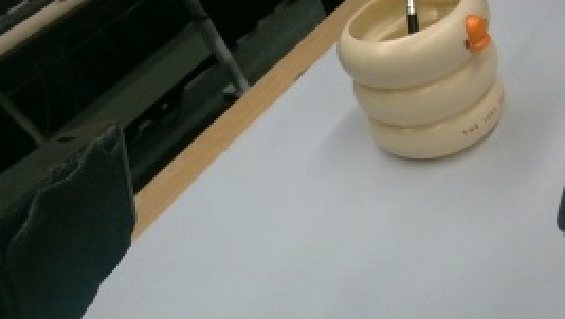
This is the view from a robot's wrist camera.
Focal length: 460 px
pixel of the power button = can't see any power button
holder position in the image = (424, 68)
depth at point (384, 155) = 14 inches
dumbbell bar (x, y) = dumbbell bar not visible
